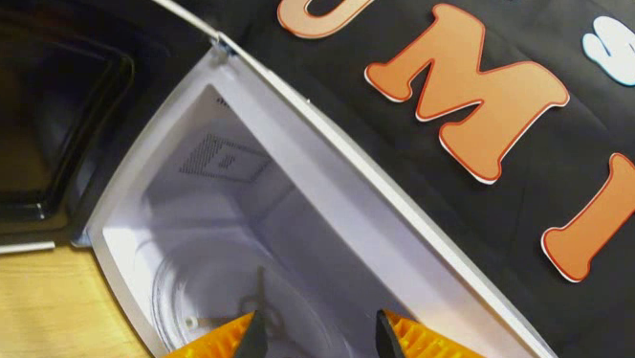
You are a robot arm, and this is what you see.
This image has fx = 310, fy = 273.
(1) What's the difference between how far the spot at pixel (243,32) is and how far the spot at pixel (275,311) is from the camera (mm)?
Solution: 391
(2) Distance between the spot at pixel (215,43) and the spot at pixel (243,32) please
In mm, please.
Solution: 618
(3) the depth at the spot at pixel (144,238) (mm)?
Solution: 235
